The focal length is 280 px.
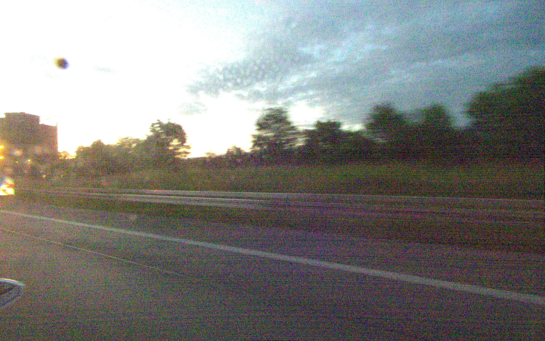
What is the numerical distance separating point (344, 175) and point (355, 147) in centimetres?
3176

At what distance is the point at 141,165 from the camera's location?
54967 millimetres

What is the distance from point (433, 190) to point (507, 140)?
26.3 metres

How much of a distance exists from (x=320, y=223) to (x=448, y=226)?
10.6ft

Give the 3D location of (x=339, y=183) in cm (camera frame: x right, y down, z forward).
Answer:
(295, 33, 1232)

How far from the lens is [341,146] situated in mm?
45092

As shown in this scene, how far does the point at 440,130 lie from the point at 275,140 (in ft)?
78.0

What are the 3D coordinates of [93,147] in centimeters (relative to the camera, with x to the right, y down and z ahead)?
(-4984, -741, 7760)

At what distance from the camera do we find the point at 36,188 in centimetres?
2376

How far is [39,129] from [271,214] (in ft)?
266

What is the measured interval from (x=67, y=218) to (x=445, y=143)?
121 feet

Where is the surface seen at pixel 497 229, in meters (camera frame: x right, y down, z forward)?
(5.35, 1.22, 6.63)

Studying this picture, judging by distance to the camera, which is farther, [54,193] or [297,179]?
[54,193]

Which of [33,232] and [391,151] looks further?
[391,151]

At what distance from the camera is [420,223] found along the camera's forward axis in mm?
7030

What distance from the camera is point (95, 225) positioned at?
29.6 feet

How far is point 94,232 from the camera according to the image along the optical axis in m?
7.82

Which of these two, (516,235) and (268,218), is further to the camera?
(268,218)

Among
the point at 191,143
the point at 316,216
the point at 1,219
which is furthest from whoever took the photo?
the point at 191,143

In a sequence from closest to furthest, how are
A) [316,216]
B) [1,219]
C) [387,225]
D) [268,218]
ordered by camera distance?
[387,225], [316,216], [268,218], [1,219]

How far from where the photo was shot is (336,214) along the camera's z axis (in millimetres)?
8101

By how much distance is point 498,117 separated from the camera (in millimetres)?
33115

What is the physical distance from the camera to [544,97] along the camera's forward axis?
86.7 ft
